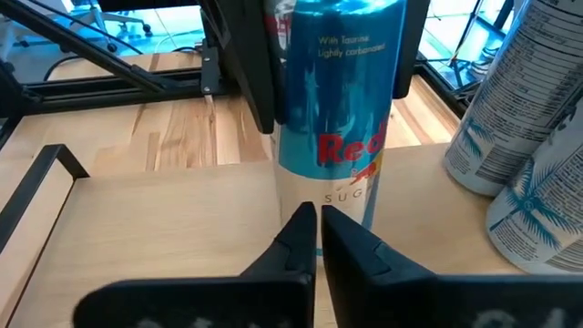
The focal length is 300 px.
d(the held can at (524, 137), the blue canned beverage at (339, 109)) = 12.9 centimetres
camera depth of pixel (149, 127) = 47.7 centimetres
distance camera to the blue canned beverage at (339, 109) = 10.5 centimetres
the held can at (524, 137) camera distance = 16.6 centimetres
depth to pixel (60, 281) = 16.5 centimetres
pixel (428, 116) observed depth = 50.4 centimetres
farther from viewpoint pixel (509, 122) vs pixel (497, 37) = pixel (497, 37)
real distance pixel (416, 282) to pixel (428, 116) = 51.8 centimetres
